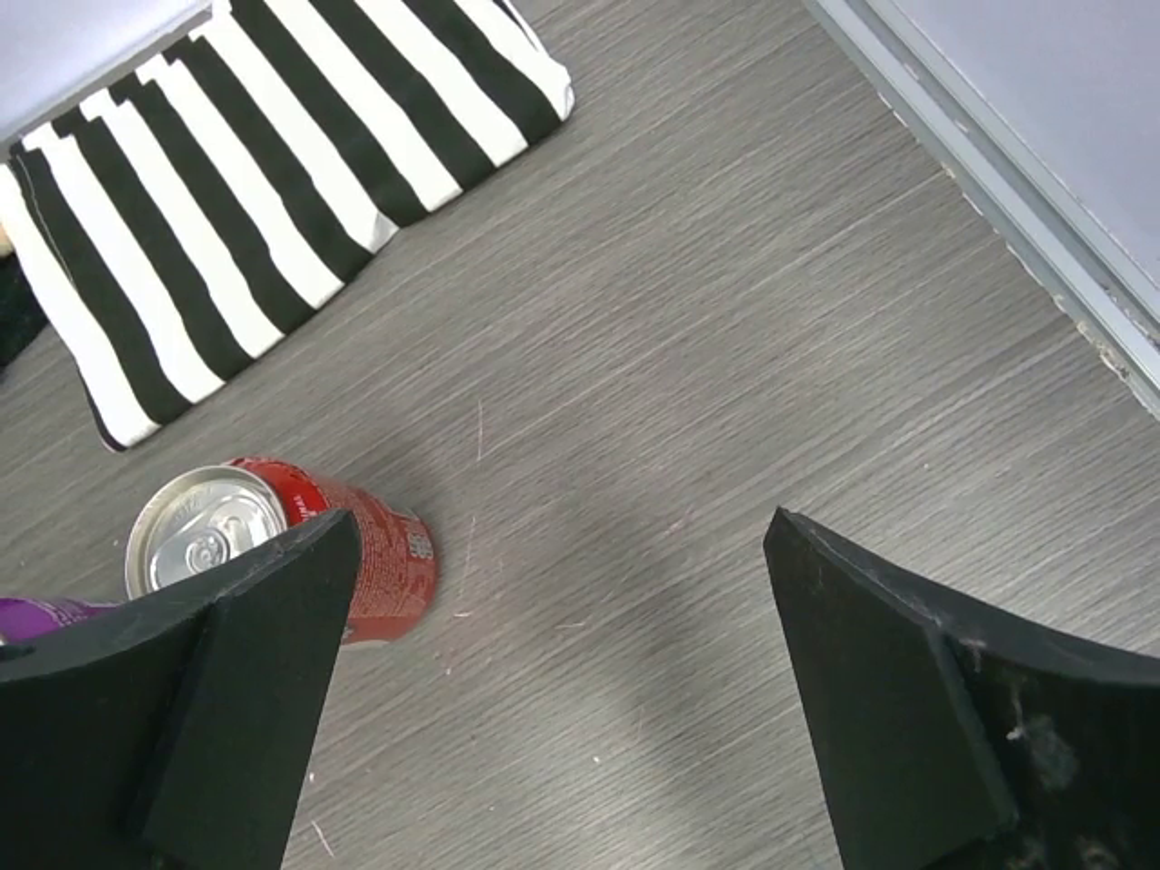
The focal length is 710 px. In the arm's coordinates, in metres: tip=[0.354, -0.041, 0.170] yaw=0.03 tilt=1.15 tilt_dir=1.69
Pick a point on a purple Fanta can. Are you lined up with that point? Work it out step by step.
Purple Fanta can: at (26, 617)
Spot straight below the gripper: (639, 584)
Error right in the picture ≈ -0.190 m
Error up in the picture ≈ -0.015 m
Picture right, in the arm's axes = (cos(yaw), sin(yaw)) = (cos(0.03), sin(0.03)) = (1.000, 0.030)
Picture up, in the arm's axes = (-sin(yaw), cos(yaw)) = (-0.030, 1.000)
Move = error right * picture right + error up * picture up = -0.190 * (1.000, 0.030) + (-0.015) * (-0.030, 1.000) = (-0.190, -0.021) m
Goal = tip + move = (0.354, -0.041) + (-0.190, -0.021) = (0.164, -0.062) m
Length of the move = sqrt((-0.190)^2 + (-0.021)^2) = 0.191 m
Lined up (within 0.02 m)? 0.191 >= 0.02, so no
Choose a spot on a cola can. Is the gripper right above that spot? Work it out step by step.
Cola can: at (214, 512)
Spot straight below the gripper: (639, 584)
Error right in the picture ≈ -0.115 m
Error up in the picture ≈ 0.014 m
Picture right, in the arm's axes = (cos(yaw), sin(yaw)) = (cos(0.03), sin(0.03)) = (1.000, 0.030)
Picture up, in the arm's axes = (-sin(yaw), cos(yaw)) = (-0.030, 1.000)
Move = error right * picture right + error up * picture up = -0.115 * (1.000, 0.030) + 0.014 * (-0.030, 1.000) = (-0.115, 0.011) m
Goal = tip + move = (0.354, -0.041) + (-0.115, 0.011) = (0.239, -0.030) m
Length of the move = sqrt((-0.115)^2 + 0.011^2) = 0.116 m
Lined up (within 0.02 m)? 0.116 >= 0.02, so no
